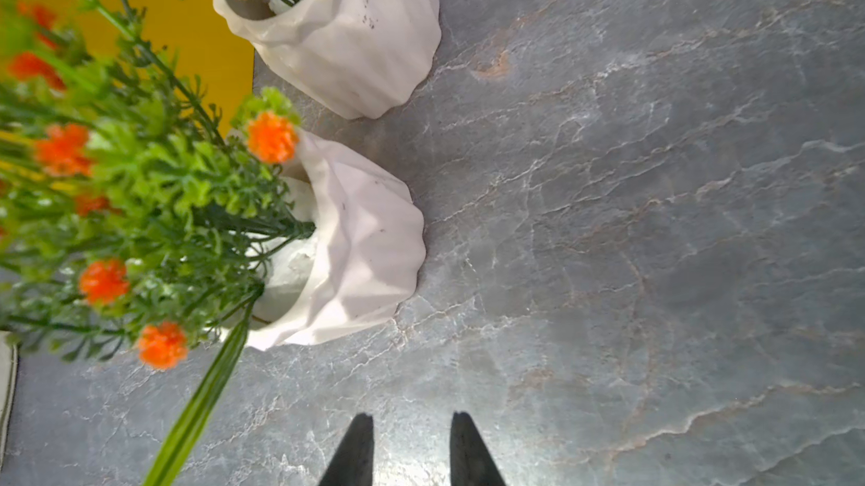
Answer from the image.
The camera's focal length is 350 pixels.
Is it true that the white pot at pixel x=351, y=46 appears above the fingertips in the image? Yes.
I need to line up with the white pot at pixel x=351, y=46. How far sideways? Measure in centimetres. Compared with the fingertips, the white pot at pixel x=351, y=46 sits off to the side by 2.6 cm to the left.
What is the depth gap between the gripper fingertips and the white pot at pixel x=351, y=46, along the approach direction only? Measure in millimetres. Looking down the gripper's axis, the fingertips are behind the white pot at pixel x=351, y=46 by 109 mm.
